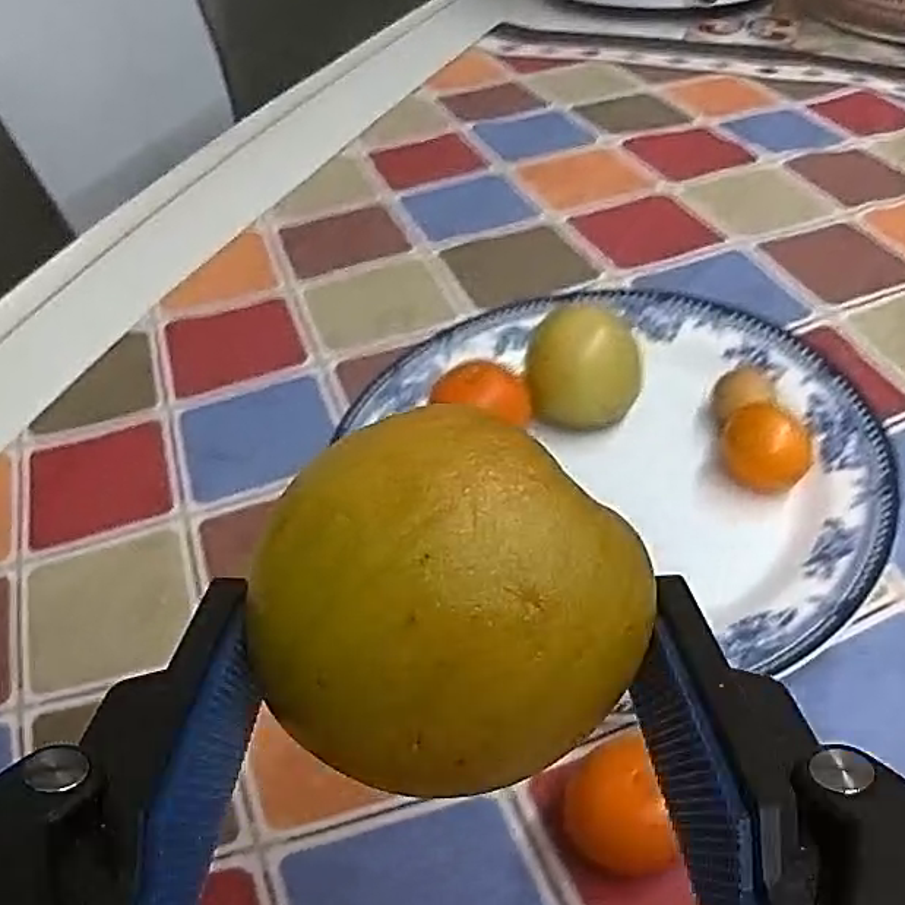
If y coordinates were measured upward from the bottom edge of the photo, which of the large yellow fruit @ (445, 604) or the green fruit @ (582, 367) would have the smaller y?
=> the large yellow fruit
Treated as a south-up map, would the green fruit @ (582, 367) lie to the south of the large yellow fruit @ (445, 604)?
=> yes
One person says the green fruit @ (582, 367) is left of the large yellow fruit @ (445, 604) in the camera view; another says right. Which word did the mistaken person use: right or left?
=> left
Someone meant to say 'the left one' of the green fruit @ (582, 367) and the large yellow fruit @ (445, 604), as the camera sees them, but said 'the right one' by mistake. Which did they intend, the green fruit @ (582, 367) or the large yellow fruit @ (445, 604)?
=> the large yellow fruit
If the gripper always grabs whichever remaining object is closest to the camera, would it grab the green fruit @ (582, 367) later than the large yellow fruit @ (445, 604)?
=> yes
